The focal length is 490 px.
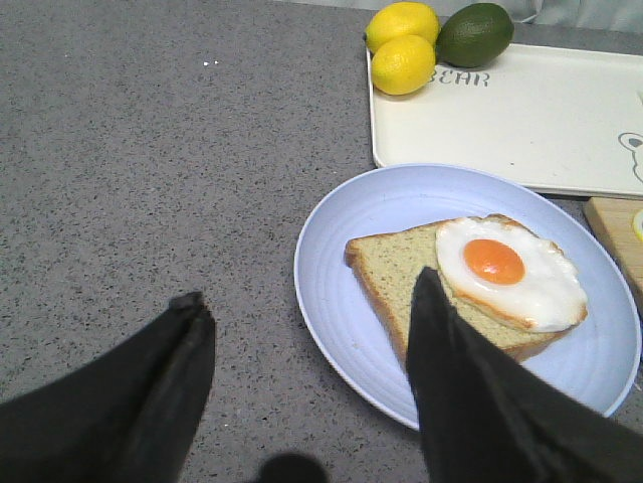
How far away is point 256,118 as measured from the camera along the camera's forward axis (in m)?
0.485

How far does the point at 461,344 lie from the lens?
0.310 feet

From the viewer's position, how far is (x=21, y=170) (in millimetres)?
409

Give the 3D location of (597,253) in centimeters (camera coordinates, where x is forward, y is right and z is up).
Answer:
(35.4, 19.6, -2.4)

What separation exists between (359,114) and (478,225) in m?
0.196

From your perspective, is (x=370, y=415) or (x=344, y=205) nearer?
(x=370, y=415)

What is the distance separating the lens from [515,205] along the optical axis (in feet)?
1.297

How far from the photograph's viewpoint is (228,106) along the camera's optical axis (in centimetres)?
49.5

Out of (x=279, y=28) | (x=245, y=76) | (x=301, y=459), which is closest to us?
(x=301, y=459)

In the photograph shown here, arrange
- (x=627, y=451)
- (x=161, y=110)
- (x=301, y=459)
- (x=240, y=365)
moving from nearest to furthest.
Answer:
(x=627, y=451) < (x=301, y=459) < (x=240, y=365) < (x=161, y=110)

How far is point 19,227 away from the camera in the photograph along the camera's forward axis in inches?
14.43

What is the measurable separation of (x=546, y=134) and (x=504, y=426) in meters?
0.483

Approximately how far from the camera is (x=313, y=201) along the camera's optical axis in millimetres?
410

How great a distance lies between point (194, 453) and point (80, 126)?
32.1 cm

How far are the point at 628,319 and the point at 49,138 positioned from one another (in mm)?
474

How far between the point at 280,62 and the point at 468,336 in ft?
1.688

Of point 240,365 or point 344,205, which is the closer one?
point 240,365

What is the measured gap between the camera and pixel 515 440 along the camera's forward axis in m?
0.072

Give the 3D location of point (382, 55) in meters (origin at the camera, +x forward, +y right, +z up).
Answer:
(0.505, 0.061, 0.166)

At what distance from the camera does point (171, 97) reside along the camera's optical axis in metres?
0.499

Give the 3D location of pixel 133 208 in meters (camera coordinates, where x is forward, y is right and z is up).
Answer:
(0.389, -0.149, 0.008)

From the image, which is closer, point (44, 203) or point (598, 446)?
point (598, 446)

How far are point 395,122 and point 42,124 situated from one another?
1.086 feet
